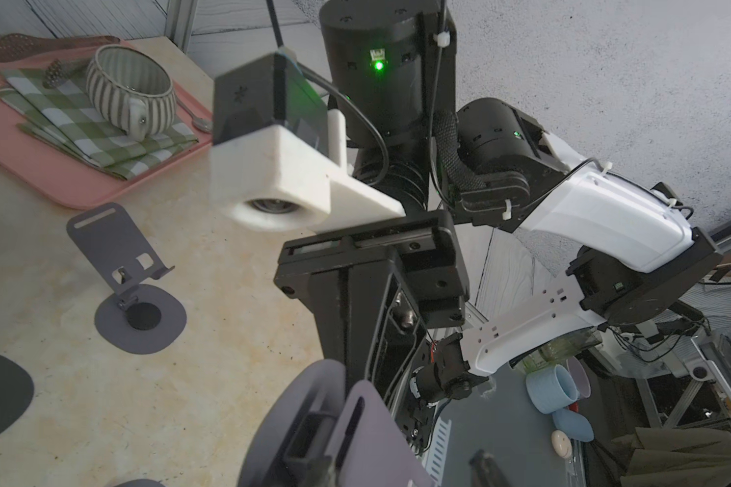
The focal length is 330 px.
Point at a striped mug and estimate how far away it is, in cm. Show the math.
Location: (127, 81)
Edges: (108, 121), (154, 61)
Span in the image = √((154 − 108)² + (121 − 61)²) = 76 px
Real span ≈ 10.4 cm
Depth = focal length × real span / span in the image = 330 × 10.4 / 76 = 45.2 cm
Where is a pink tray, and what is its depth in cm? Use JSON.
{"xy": [68, 179], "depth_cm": 41.1}
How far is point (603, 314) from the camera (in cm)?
37.6
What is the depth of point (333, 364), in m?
0.133
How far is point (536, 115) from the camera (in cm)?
58.0
